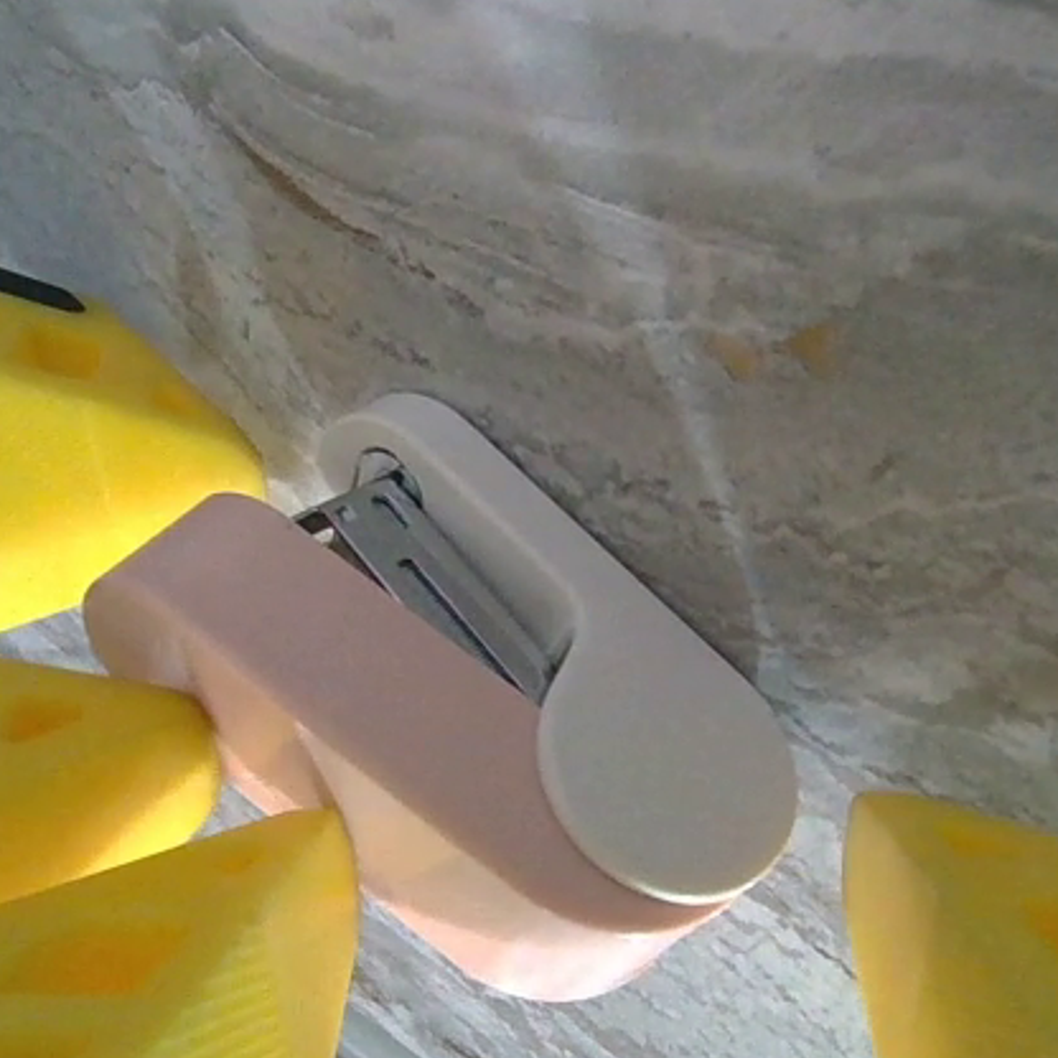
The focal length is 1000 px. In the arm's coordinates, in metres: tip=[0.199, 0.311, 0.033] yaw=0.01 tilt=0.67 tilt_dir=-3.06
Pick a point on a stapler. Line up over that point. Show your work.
Stapler: at (433, 748)
Spot straight below the gripper: (602, 847)
Gap right in the picture ≈ -0.012 m
Gap up in the picture ≈ 0.013 m
Picture right, in the arm's axes = (cos(yaw), sin(yaw)) = (cos(0.01), sin(0.01)) = (1.000, 0.010)
Picture up, in the arm's axes = (-sin(yaw), cos(yaw)) = (-0.010, 1.000)
Move = gap right * picture right + gap up * picture up = -0.012 * (1.000, 0.010) + 0.013 * (-0.010, 1.000) = (-0.012, 0.013) m
New position = tip + move = (0.199, 0.311) + (-0.012, 0.013) = (0.187, 0.324) m
Length of the move = sqrt((-0.012)^2 + 0.013^2) = 0.018 m
Lined up before moving (within 0.02 m)? 0.018 < 0.02, so yes
